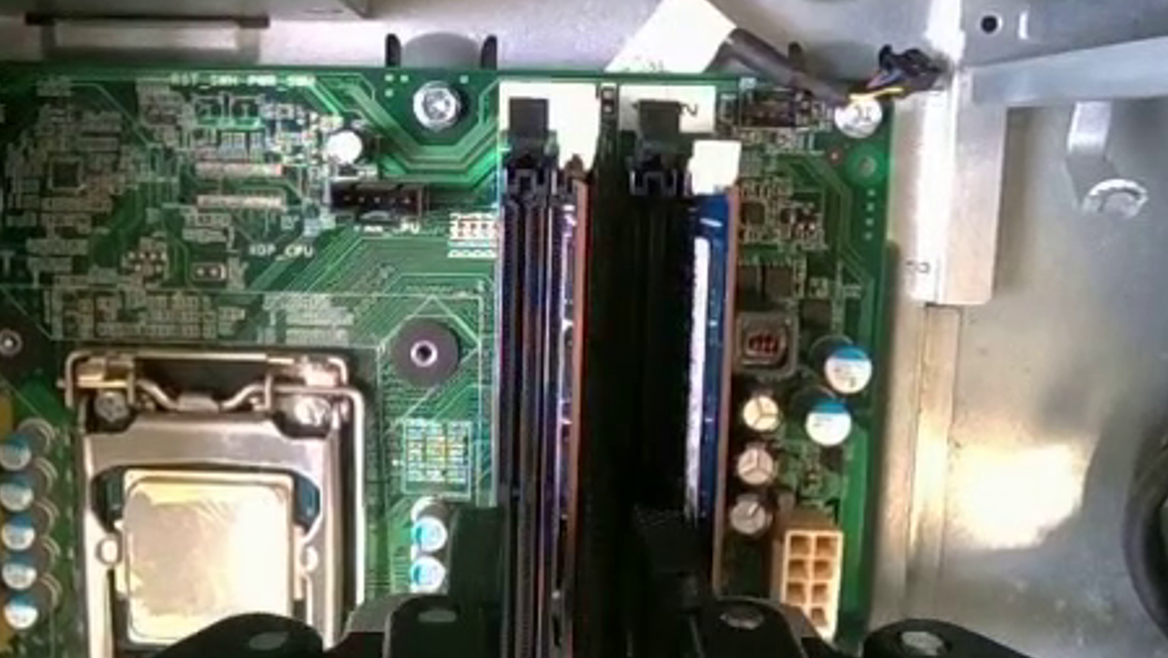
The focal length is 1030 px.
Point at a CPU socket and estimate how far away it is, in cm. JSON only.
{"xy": [225, 472], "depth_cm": 18.2}
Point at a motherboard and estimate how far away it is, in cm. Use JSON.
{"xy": [63, 362], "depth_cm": 18.4}
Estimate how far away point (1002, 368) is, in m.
0.198
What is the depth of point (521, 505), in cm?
15.6
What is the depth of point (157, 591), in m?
0.184
